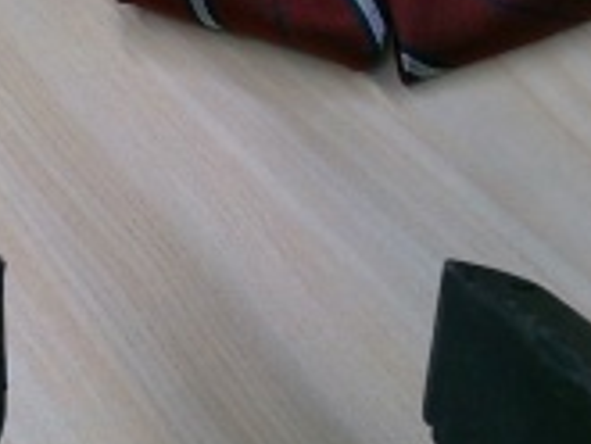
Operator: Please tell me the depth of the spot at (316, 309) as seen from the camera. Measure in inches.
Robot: Around 7.0 inches
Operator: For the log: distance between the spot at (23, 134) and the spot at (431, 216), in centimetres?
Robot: Around 10.1 centimetres
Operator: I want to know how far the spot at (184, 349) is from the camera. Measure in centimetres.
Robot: Around 17.4 centimetres
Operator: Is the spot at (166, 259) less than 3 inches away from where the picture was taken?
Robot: Nope
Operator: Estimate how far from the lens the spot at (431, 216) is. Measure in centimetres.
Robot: Around 18.7 centimetres
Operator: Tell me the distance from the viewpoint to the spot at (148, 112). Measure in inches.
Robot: Around 7.6 inches
